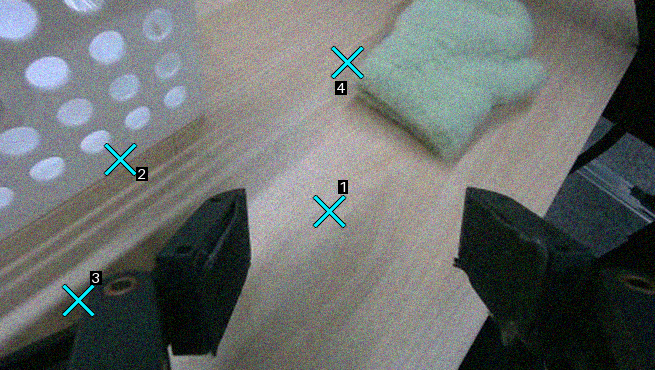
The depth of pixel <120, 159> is 12.3 centimeters.
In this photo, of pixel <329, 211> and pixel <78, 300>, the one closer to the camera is pixel <78, 300>.
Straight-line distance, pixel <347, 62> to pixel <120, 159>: 11.5 centimeters.
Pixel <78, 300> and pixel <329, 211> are 8.7 centimeters apart.
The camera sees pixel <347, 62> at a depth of 17.8 centimeters.
